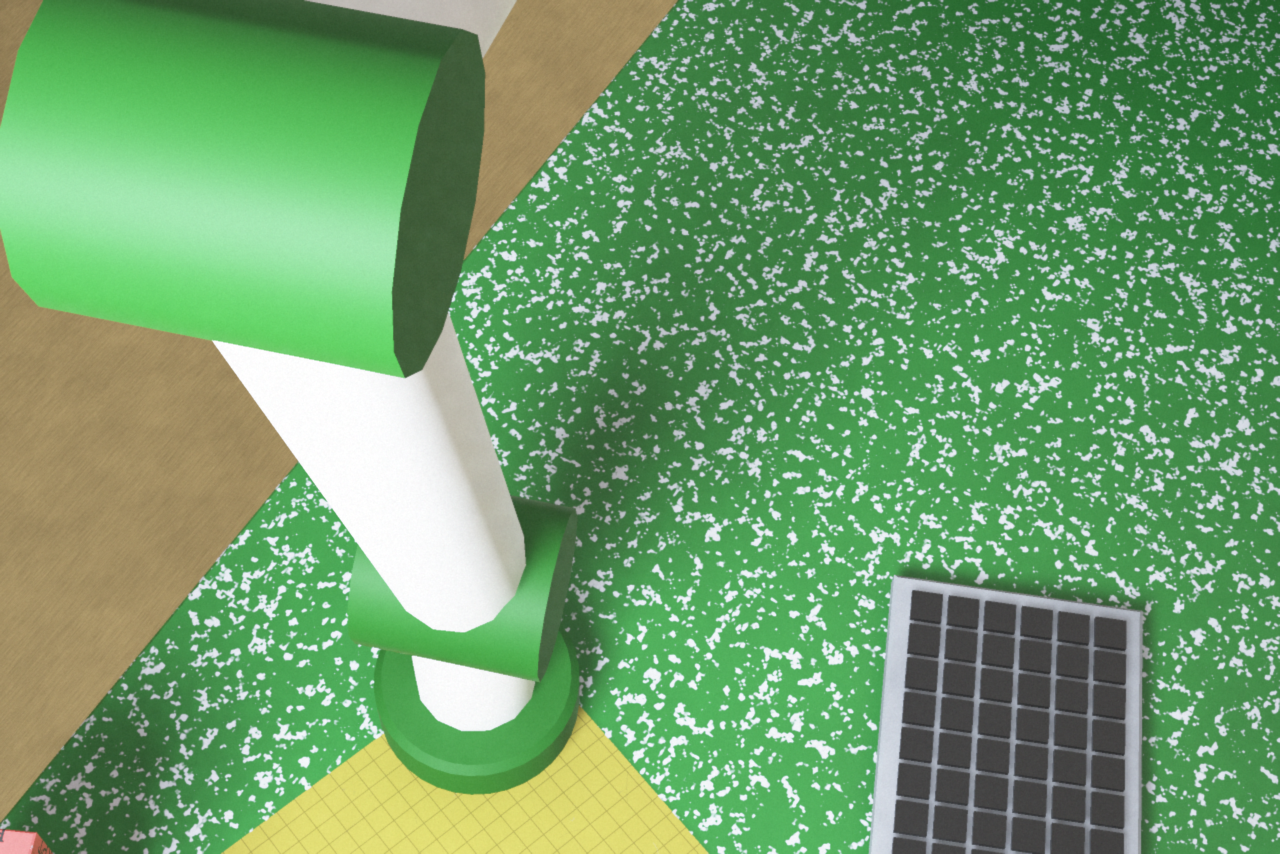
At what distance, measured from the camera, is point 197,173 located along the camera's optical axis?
0.368 meters

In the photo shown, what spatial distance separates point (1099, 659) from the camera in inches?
37.05

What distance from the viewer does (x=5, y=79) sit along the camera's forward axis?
1917 mm

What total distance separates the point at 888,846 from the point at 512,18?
1291 millimetres

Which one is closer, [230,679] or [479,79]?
[479,79]

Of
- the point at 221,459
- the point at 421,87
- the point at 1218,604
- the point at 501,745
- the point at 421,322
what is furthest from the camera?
the point at 221,459

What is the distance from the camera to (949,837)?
89.1 centimetres

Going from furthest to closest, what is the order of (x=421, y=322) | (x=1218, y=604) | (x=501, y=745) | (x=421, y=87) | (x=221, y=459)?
(x=221, y=459) → (x=1218, y=604) → (x=501, y=745) → (x=421, y=322) → (x=421, y=87)

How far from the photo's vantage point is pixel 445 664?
0.825 m

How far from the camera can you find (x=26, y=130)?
371 millimetres

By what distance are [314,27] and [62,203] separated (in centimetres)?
6.3

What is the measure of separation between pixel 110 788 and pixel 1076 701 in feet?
1.582

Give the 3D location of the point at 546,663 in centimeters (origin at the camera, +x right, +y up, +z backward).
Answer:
(-4.1, -10.4, -81.6)

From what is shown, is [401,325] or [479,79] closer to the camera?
[401,325]

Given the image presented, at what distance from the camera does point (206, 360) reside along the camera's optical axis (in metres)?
1.752

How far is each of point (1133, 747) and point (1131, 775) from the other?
1.5 centimetres

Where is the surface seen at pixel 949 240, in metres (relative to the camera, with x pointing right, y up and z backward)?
(0.183, 0.110, -1.093)

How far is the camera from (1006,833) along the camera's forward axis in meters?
0.896

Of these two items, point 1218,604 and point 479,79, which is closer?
point 479,79

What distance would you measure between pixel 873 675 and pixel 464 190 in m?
0.580

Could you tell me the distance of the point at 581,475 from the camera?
1005 millimetres

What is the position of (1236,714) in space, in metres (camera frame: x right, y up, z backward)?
(0.306, -0.147, -0.947)

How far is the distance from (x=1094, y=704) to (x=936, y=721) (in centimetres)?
8.1
